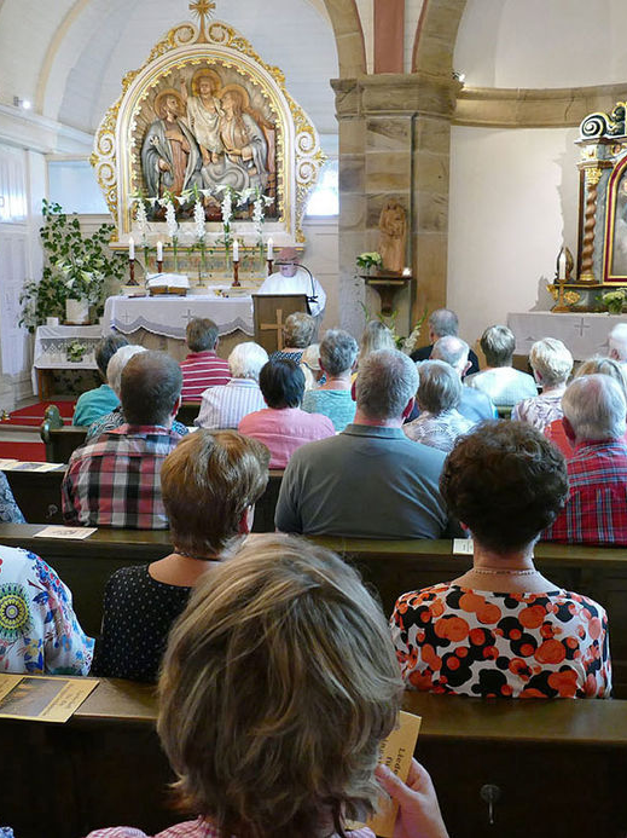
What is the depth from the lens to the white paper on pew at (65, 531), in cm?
314.6
